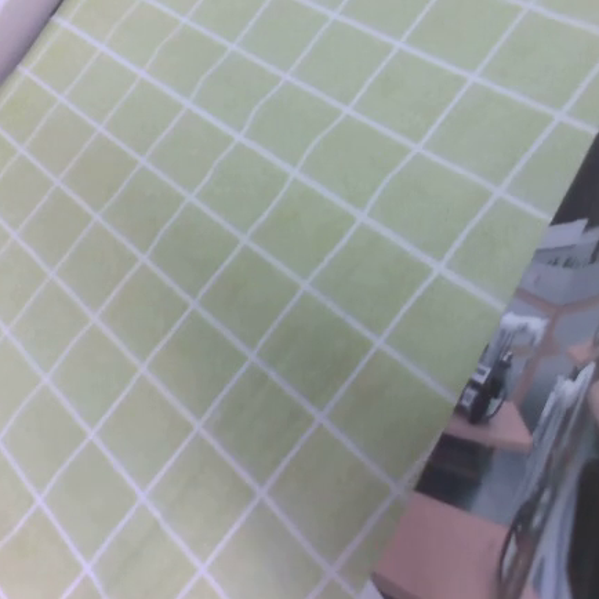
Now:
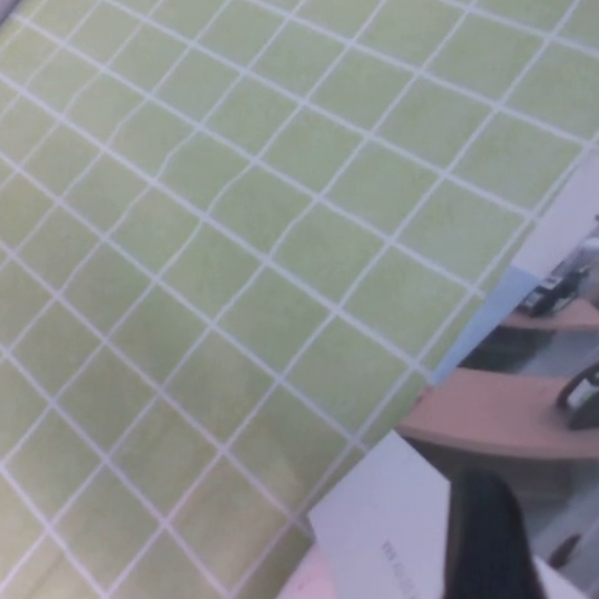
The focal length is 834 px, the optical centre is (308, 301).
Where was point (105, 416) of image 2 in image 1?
[196, 382]
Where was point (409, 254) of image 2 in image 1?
[521, 206]
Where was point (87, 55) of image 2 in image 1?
[167, 7]
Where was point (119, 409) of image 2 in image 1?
[210, 375]
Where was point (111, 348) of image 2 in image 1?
[200, 312]
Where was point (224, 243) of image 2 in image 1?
[316, 200]
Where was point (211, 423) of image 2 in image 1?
[308, 389]
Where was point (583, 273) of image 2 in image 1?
moved
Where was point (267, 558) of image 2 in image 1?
[371, 532]
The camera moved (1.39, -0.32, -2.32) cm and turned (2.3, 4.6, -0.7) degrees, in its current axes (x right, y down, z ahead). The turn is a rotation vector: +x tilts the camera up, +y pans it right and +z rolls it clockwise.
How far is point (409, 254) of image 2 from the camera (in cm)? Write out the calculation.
Same point in image 1: (521, 206)
Lens distortion: small
Without the rotation = (521, 206) rotated by (-2.3, -4.6, 0.7) degrees = (451, 243)
Shift in x = 451 - 409 = 42 px
Pixels from centre = 451 - 308 = 143 px
Depth = (focal length * move right - pixels from centre * move ahead) / shift = (834 * 1.39 - 143 * (-2.32)) / 42 = (1159.26 - (-331.76)) / 42 = 1491.02 / 42 = 35.5 cm
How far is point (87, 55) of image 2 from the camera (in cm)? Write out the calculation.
Same point in image 1: (167, 7)
Lens distortion: small
Without the rotation = (167, 7) rotated by (-2.3, -4.6, 0.7) degrees = (103, 37)
Shift in y = 37 - 55 = -18 px
Pixels from centre = 37 - 301 = -264 px
Depth = (focal length * move down - pixels from centre * move ahead) / shift = (834 * (-0.32) - (-264) * (-2.32)) / (-18) = (-266.88 - 612.48) / (-18) = -879.36 / (-18) = 48.9 cm
